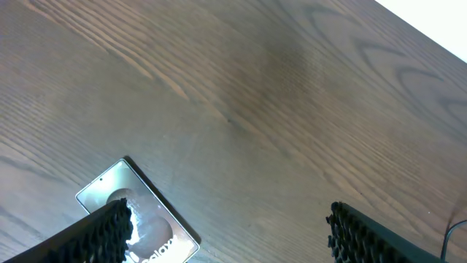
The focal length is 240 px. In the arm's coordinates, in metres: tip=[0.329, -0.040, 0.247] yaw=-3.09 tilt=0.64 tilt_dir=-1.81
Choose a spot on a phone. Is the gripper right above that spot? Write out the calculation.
Phone: at (161, 243)
Spot straight below the gripper: (197, 181)
Gap right in the image ≈ -0.045 m
Gap up in the image ≈ -0.083 m
Image right, in the arm's axes = (cos(yaw), sin(yaw)) = (cos(-3.09), sin(-3.09)) = (-0.999, -0.052)
Image up, in the arm's axes = (-sin(yaw), cos(yaw)) = (0.052, -0.999)
Move = gap right * image right + gap up * image up = -0.045 * (-0.999, -0.052) + (-0.083) * (0.052, -0.999) = (0.041, 0.085) m
Goal = tip + move = (0.329, -0.040) + (0.041, 0.085) = (0.370, 0.045) m
Distance to move = sqrt(0.041^2 + 0.085^2) = 0.094 m
Lined up (within 0.02 m)? 0.094 >= 0.02, so no
